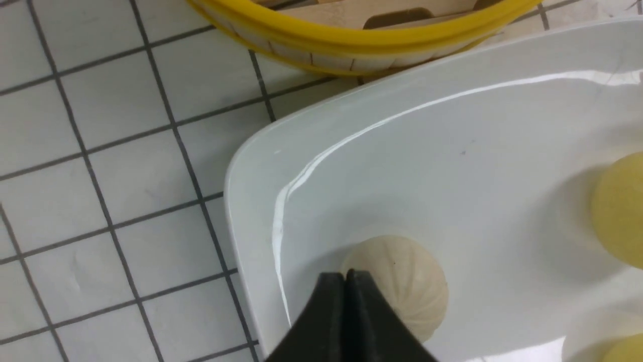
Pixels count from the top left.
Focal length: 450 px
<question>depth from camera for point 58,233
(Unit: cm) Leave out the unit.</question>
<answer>23.4</answer>
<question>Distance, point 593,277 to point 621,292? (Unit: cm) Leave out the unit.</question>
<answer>1.7</answer>
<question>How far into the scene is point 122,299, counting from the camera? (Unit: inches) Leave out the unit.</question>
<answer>9.4</answer>
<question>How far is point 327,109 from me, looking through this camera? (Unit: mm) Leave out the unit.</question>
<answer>212</answer>
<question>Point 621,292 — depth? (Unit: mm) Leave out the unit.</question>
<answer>237</answer>
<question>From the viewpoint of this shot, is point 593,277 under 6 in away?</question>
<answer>Nope.</answer>
